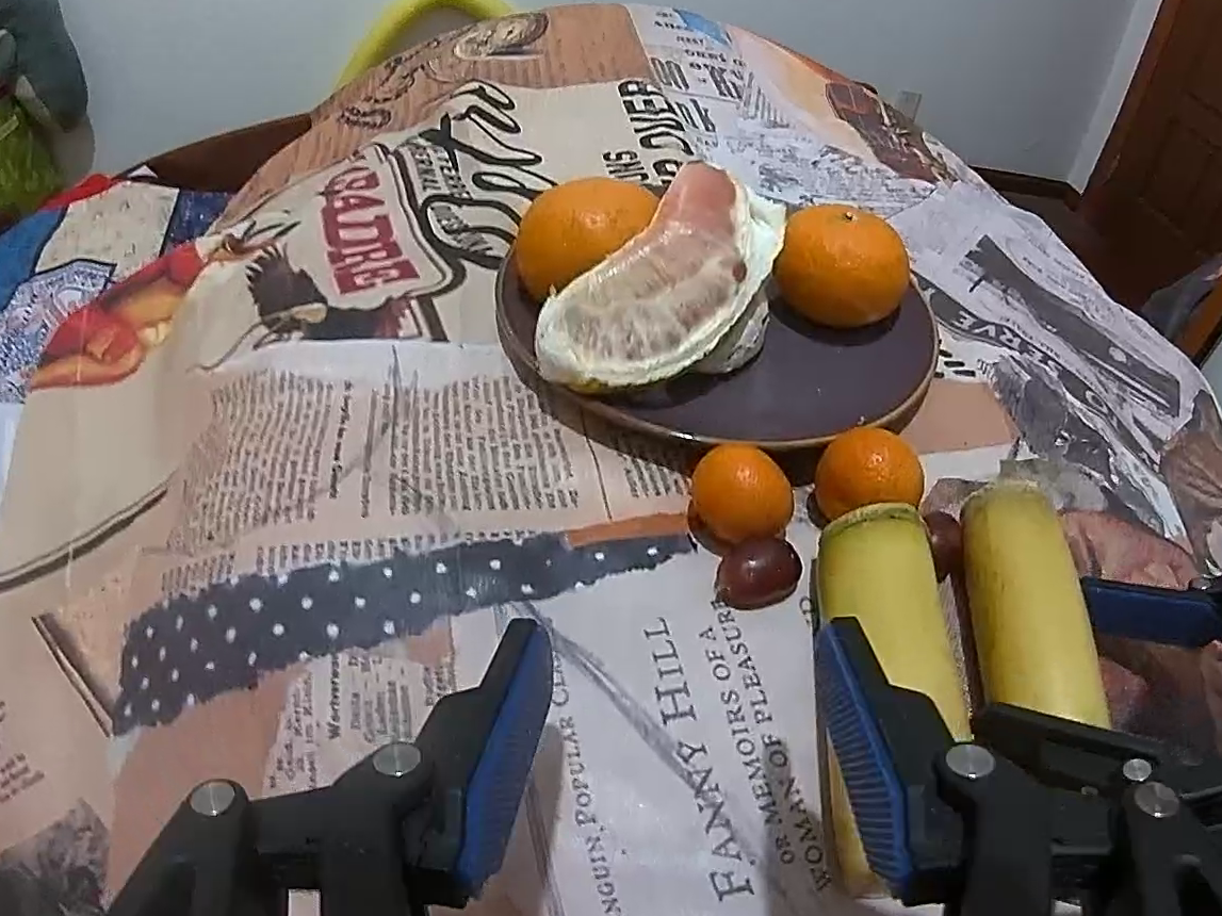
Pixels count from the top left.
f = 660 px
1. Width of the peeled pomelo segment located at (655, 308) greater than 29 mm?
yes
2. Checking: how far is the peeled pomelo segment located at (655, 308) from my camera right now (mm)? No need to be exact. Number only.
225
3. How far off is the dark purple round plate located at (815, 379) from whoever took this picture (mm)? No need to be exact. Number only.
265
